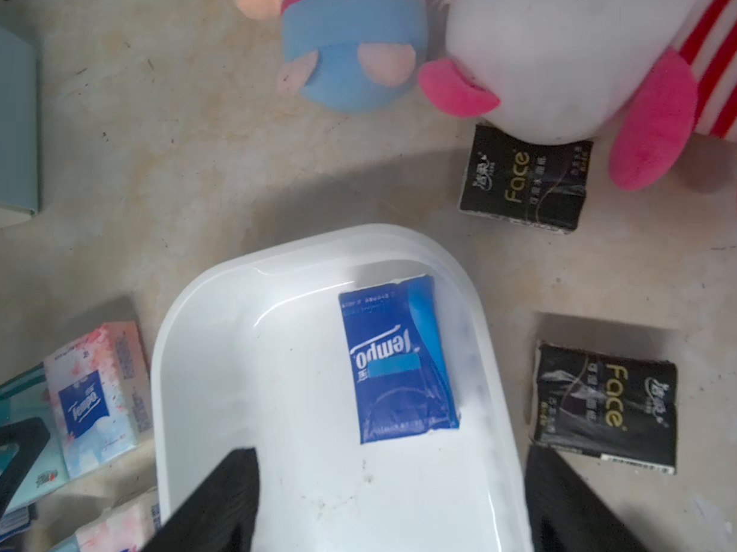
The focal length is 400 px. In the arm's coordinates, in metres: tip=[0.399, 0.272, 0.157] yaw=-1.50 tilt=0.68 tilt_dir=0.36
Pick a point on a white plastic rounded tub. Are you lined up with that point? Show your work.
White plastic rounded tub: at (390, 524)
Spot straight below the gripper: (424, 397)
Offset right in the picture: about -0.024 m
Offset up in the picture: about -0.069 m
Picture right, in the arm's axes = (cos(yaw), sin(yaw)) = (cos(-1.50), sin(-1.50)) = (0.071, -0.997)
Picture up, in the arm's axes = (-sin(yaw), cos(yaw)) = (0.997, 0.071)
Move = offset right * picture right + offset up * picture up = -0.024 * (0.071, -0.997) + (-0.069) * (0.997, 0.071) = (-0.070, 0.019) m
Target = tip + move = (0.399, 0.272) + (-0.070, 0.019) = (0.329, 0.291) m
Distance to move = sqrt((-0.070)^2 + 0.019^2) = 0.073 m
Lined up (within 0.02 m)? 0.073 >= 0.02, so no
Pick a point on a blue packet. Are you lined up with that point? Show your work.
Blue packet: at (403, 389)
Spot straight below the gripper: (424, 397)
Offset right in the picture: about -0.011 m
Offset up in the picture: about 0.003 m
Picture right, in the arm's axes = (cos(yaw), sin(yaw)) = (cos(-1.50), sin(-1.50)) = (0.071, -0.997)
Picture up, in the arm's axes = (-sin(yaw), cos(yaw)) = (0.997, 0.071)
Move = offset right * picture right + offset up * picture up = -0.011 * (0.071, -0.997) + 0.003 * (0.997, 0.071) = (0.002, 0.011) m
Target = tip + move = (0.399, 0.272) + (0.002, 0.011) = (0.401, 0.283) m
Distance to move = sqrt(0.002^2 + 0.011^2) = 0.011 m
Lined up (within 0.02 m)? 0.011 < 0.02, so yes
